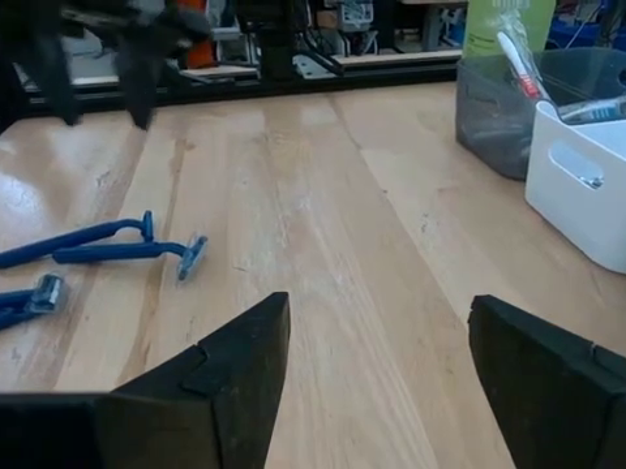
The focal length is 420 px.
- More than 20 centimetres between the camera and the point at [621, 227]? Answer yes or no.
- Yes
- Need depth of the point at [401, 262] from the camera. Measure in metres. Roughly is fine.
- Roughly 0.31 metres
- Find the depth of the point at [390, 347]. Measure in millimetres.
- Roughly 245 millimetres
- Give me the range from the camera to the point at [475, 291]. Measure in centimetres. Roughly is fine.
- Roughly 28 centimetres
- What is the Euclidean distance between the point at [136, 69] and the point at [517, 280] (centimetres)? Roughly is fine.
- Roughly 30 centimetres
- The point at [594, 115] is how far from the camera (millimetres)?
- Roughly 421 millimetres
